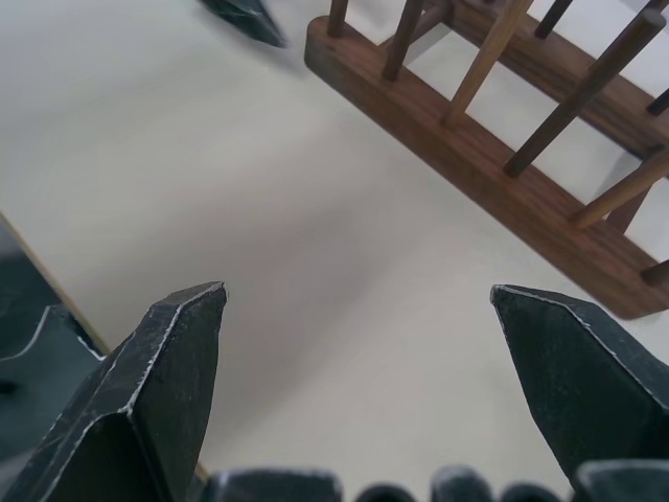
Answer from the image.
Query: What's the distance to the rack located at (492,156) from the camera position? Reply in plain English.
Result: Roughly 8.1 in.
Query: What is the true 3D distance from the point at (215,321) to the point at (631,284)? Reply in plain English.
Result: roughly 7.5 in
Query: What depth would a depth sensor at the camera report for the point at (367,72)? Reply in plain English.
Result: Estimated at 8.4 in.
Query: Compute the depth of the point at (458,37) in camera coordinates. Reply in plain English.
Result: 10.1 in.
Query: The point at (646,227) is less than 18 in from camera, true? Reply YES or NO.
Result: YES
